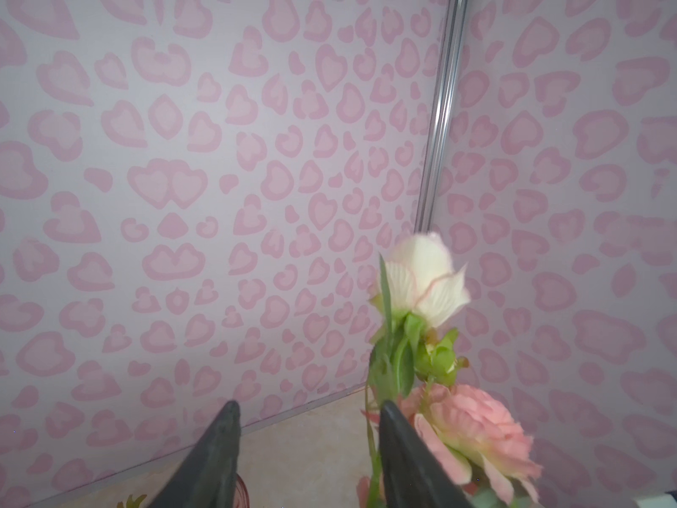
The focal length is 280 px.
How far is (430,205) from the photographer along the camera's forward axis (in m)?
0.768

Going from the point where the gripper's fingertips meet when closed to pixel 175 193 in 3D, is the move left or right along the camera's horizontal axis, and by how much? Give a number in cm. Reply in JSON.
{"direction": "left", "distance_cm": 27.1}

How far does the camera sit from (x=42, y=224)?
370 mm

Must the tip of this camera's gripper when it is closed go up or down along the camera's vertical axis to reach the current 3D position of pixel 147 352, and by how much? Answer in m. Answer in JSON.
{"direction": "down", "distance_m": 0.118}

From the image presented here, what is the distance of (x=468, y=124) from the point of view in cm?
69.2

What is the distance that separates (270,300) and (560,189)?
23.21 inches

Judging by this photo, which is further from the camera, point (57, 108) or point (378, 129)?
point (378, 129)

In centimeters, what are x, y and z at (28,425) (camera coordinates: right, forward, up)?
(-50.4, 40.7, -26.2)

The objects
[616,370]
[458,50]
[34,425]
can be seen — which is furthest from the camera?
[458,50]

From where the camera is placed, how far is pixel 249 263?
22.17 inches

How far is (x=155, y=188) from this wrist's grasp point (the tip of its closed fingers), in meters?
0.483

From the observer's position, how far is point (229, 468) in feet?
0.256

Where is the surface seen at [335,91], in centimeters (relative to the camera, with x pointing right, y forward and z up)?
(-0.9, 58.2, 31.1)

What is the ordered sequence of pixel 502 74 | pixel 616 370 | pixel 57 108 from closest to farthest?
1. pixel 57 108
2. pixel 616 370
3. pixel 502 74

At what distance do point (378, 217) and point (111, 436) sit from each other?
0.694 m

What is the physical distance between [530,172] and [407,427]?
25.96 inches

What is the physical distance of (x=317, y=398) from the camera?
74.8 centimetres

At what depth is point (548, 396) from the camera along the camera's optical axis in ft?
1.994

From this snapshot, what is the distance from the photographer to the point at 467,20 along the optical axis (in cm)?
67.2

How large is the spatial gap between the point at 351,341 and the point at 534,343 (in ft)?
1.286

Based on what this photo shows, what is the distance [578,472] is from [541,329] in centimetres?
24.2

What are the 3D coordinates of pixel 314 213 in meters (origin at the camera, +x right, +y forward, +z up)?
(-0.056, 0.619, 0.083)

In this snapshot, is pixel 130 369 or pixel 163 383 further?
pixel 163 383

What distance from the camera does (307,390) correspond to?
72.6cm

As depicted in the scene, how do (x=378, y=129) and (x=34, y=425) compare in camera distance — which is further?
(x=378, y=129)

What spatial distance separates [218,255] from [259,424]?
388mm

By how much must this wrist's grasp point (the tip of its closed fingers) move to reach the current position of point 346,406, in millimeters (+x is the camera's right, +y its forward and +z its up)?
(26, 628, -307)
